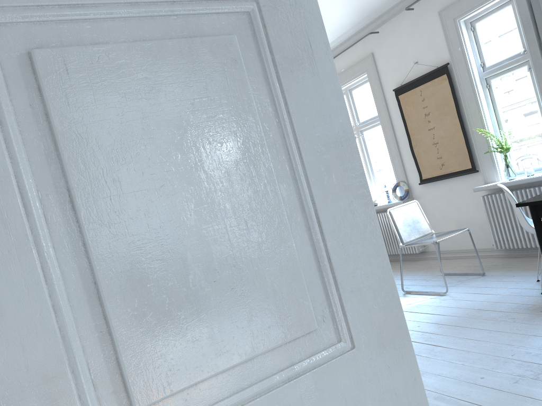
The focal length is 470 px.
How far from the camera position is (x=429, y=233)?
4.51 metres

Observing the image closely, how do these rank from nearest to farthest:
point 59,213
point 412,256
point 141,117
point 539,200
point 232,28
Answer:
point 59,213 → point 141,117 → point 232,28 → point 539,200 → point 412,256

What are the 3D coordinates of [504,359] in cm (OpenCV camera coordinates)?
(126, 80, 253)

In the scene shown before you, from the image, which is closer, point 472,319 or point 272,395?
point 272,395

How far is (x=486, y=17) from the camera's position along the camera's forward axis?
4379 millimetres

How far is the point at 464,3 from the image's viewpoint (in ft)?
14.4

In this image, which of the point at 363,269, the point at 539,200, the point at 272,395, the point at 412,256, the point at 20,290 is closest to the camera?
the point at 20,290

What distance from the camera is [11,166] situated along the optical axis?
0.58 m

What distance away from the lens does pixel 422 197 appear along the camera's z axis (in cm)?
546

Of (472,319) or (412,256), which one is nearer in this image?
(472,319)

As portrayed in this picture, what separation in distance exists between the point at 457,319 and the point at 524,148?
6.64 feet

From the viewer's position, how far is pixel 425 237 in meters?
4.45

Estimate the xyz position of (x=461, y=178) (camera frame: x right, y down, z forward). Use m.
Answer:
(2.00, -0.34, 4.93)

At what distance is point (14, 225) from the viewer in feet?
1.88

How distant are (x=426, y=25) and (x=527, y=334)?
3363 millimetres

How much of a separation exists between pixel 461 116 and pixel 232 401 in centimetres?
469

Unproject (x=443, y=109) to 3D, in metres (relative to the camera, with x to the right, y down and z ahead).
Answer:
(1.79, -1.06, 4.86)

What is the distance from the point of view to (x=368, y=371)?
31.3 inches

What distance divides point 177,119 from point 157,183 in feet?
0.33

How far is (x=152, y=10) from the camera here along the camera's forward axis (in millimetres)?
690

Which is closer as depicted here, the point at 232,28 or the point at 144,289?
the point at 144,289

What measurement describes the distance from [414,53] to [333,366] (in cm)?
493

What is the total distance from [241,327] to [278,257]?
12 cm
